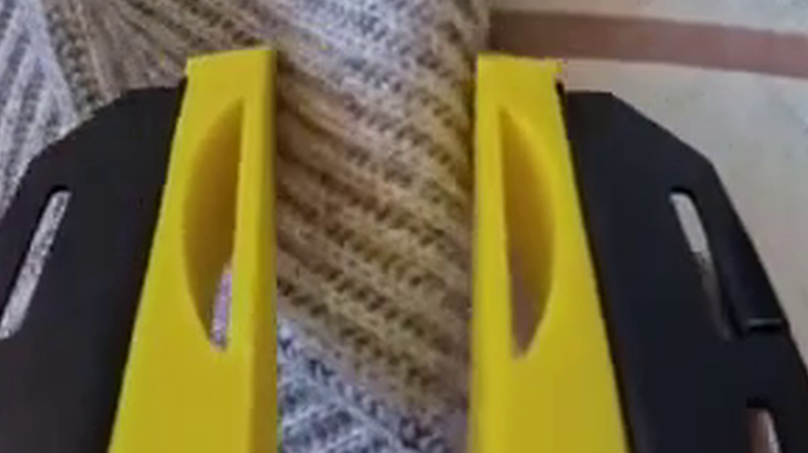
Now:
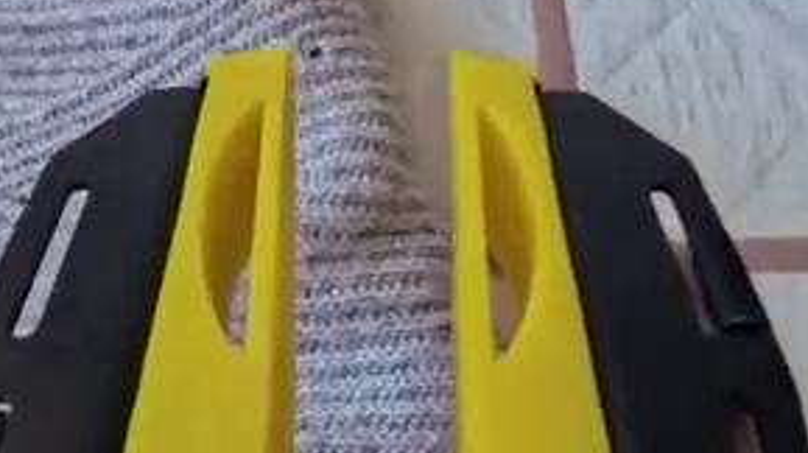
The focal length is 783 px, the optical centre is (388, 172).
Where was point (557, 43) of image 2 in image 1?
out of view
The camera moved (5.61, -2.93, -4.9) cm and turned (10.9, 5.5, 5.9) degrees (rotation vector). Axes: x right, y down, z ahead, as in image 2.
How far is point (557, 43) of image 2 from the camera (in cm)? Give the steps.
Match in image 1: out of view, so can't triangulate
Depth by eye ≈ 26.2 cm
